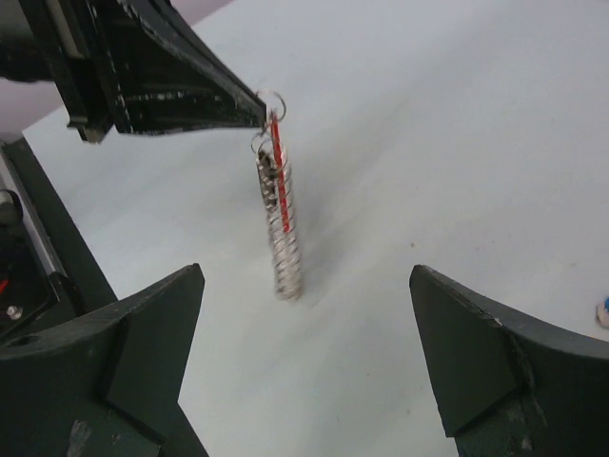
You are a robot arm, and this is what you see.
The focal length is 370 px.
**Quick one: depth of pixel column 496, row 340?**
Around 8.1cm

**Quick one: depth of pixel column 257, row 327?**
Around 33.9cm

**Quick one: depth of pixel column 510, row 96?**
Around 43.3cm

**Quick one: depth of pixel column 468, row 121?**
Around 42.4cm

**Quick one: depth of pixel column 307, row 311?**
Around 33.8cm

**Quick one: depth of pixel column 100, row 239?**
Around 43.3cm

